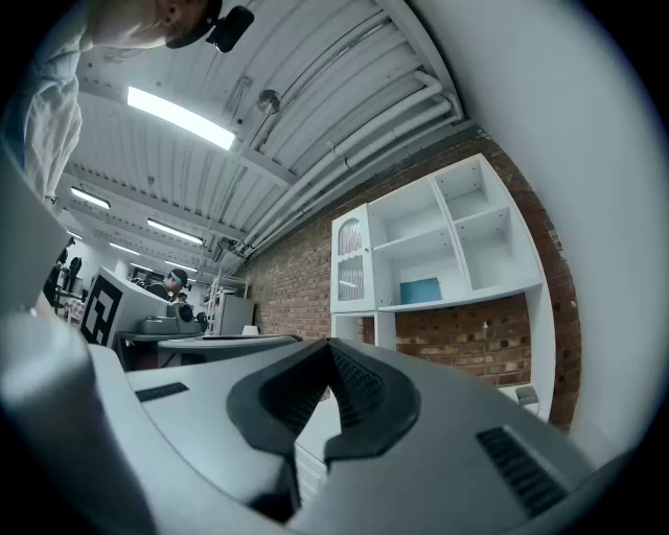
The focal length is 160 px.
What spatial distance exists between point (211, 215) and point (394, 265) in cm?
308.7

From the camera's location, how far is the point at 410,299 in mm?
810

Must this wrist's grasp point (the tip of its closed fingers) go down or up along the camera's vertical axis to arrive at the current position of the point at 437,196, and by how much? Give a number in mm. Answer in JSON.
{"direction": "up", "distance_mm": 375}

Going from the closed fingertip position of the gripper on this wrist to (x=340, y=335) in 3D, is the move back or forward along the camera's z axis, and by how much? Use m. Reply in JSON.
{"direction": "forward", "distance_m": 0.766}

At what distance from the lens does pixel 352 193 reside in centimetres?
158.3

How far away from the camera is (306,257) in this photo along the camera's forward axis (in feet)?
5.95

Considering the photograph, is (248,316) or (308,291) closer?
(308,291)

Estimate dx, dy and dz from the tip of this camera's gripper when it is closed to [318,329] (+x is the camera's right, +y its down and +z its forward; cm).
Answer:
(-12.2, 55.5, 125.5)

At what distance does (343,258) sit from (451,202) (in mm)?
749

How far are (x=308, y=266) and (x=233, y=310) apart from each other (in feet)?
4.96

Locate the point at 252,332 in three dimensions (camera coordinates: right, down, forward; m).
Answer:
(-0.899, 0.789, 1.578)

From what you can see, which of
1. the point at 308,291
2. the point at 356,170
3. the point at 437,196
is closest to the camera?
the point at 437,196

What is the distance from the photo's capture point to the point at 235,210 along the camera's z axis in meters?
2.40

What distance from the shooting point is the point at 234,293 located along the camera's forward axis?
2.87 m

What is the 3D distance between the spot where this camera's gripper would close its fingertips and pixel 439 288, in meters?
0.86

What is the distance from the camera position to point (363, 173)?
1.44 metres

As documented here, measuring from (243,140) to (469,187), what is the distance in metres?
1.97

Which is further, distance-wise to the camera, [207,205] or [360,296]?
[207,205]

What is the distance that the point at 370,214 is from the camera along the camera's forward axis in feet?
3.08

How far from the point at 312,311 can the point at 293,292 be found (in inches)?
17.38

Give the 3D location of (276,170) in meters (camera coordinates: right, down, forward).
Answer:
(-0.635, -1.042, 1.589)

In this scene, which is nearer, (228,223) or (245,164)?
(245,164)

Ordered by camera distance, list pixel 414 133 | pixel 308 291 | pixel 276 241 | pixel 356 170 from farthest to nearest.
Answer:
pixel 276 241, pixel 308 291, pixel 356 170, pixel 414 133

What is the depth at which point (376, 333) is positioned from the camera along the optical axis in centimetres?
67.9

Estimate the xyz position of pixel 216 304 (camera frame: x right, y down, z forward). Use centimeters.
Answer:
(-191.1, 69.5, 222.6)

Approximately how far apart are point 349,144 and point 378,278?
108.8 centimetres

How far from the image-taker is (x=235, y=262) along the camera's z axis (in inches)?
150.55
